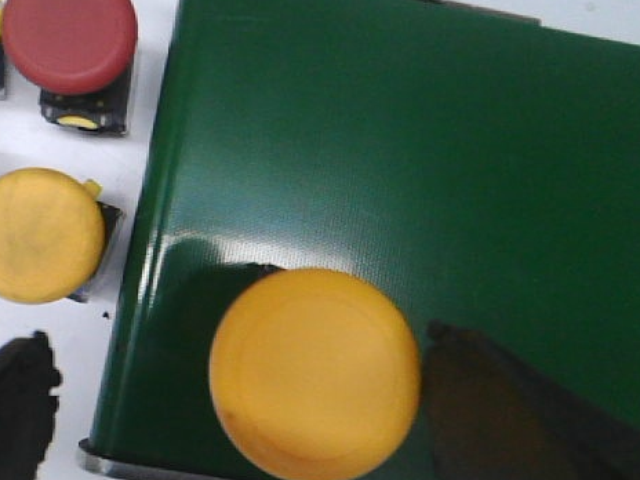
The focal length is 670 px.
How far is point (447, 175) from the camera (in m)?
0.206
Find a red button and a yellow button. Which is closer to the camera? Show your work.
Red button: at (68, 14), depth ~ 19.2 cm
Yellow button: at (313, 366), depth ~ 12.0 cm
Compare the depths: 12.0 < 19.2
Answer: yellow button
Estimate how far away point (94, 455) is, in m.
0.192
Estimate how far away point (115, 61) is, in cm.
19.3
